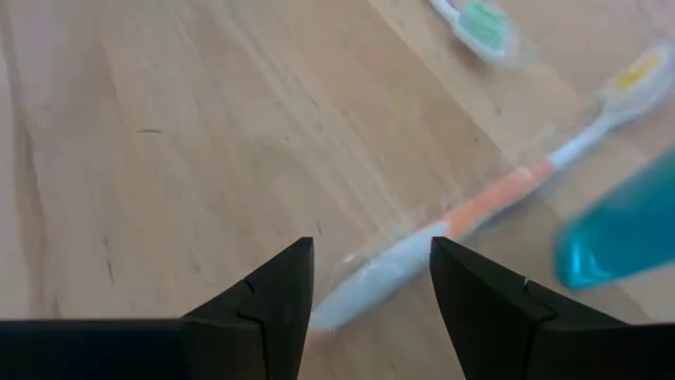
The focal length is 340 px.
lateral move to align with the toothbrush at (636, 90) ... 11.3 cm right
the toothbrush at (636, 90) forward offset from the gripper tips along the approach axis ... 5.1 cm
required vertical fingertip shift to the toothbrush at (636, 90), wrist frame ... 4.6 cm up
